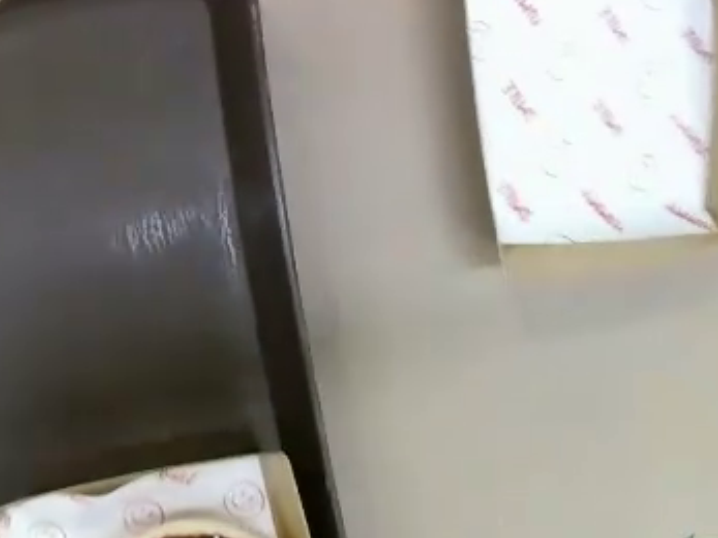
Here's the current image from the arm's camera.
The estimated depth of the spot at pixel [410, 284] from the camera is 12.6 inches.
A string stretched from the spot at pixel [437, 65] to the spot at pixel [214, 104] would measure 3.7 inches.
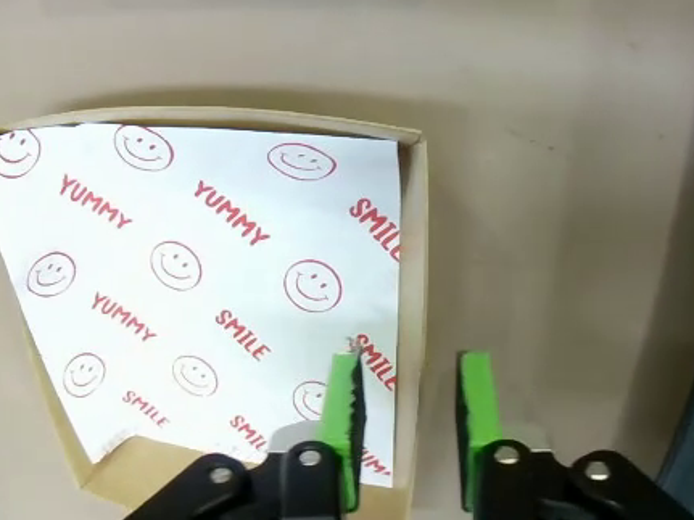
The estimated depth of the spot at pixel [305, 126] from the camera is 5.8 inches.
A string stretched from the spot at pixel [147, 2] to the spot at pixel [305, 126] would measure 2.6 inches.
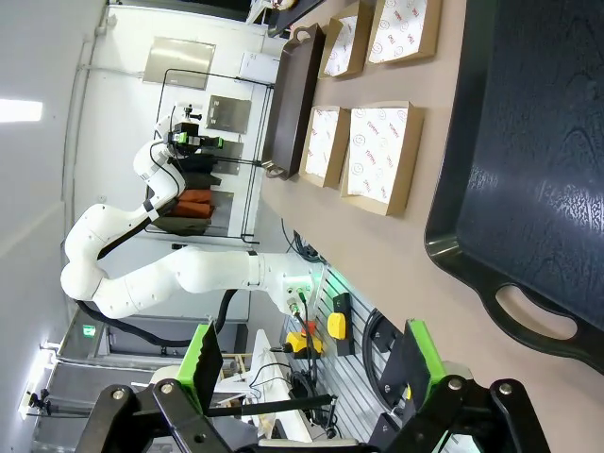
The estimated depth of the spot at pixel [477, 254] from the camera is 11.8 inches.
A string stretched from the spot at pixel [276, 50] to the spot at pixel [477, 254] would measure 171.0 inches.
